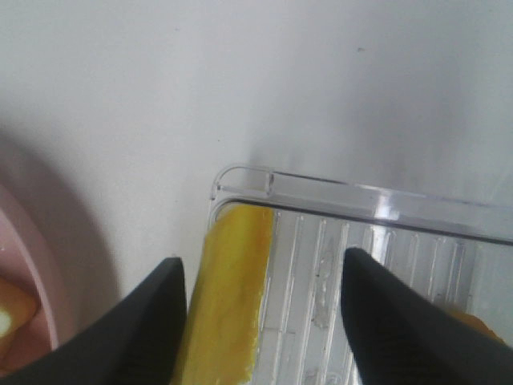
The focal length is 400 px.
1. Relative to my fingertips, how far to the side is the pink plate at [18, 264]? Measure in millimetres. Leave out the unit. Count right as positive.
-106
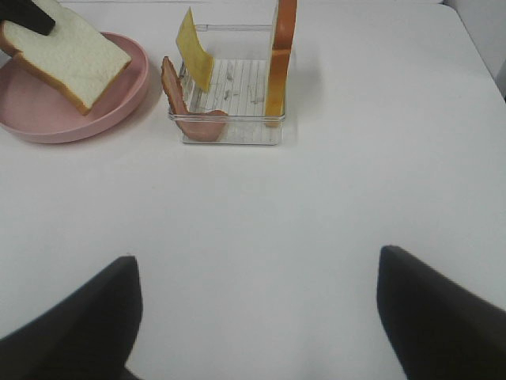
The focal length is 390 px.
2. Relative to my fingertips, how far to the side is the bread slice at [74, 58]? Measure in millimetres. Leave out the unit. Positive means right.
-202
